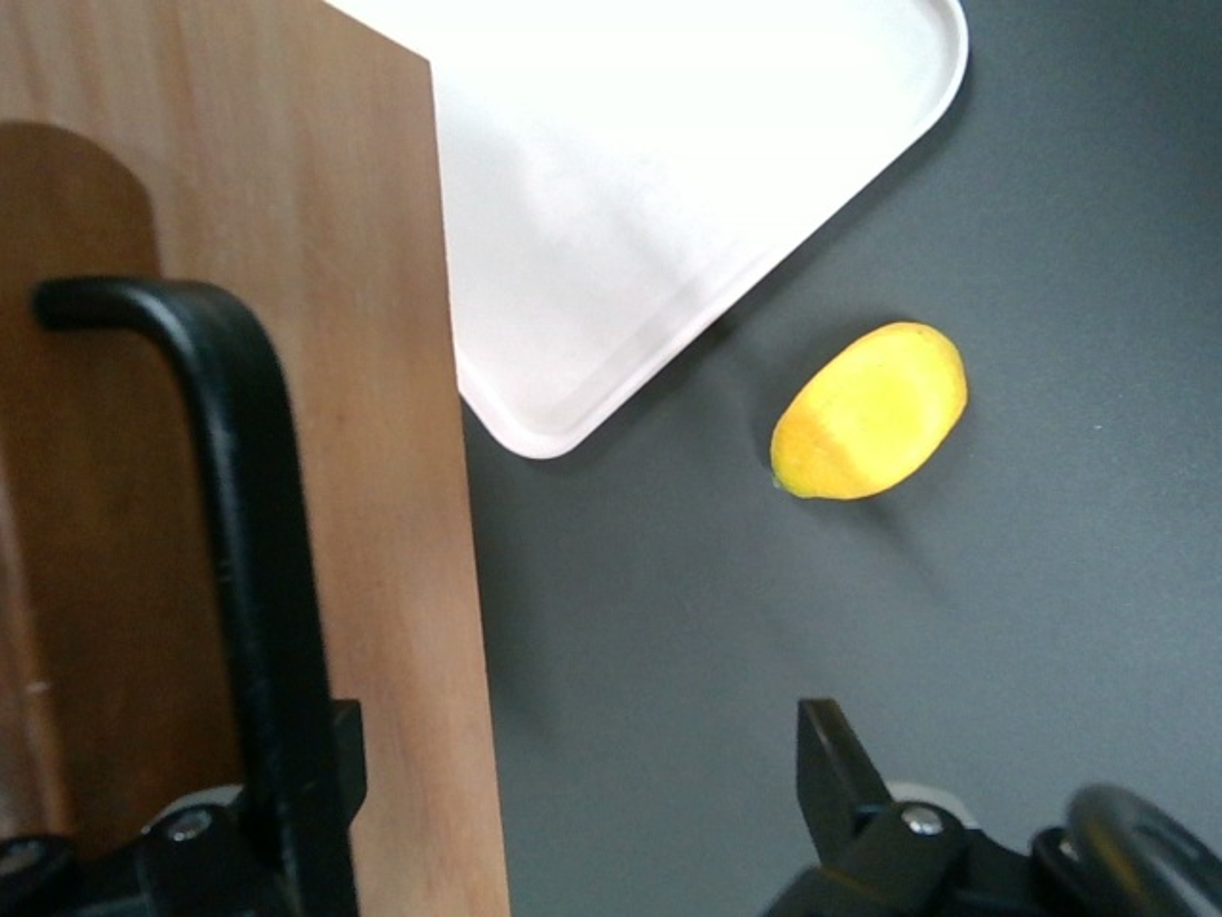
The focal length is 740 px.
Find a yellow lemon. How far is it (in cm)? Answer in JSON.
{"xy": [863, 425], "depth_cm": 28.7}
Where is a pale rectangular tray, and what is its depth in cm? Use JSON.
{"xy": [642, 151], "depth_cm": 33.4}
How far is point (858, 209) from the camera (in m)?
0.307
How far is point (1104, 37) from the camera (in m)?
0.267
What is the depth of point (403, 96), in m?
0.196
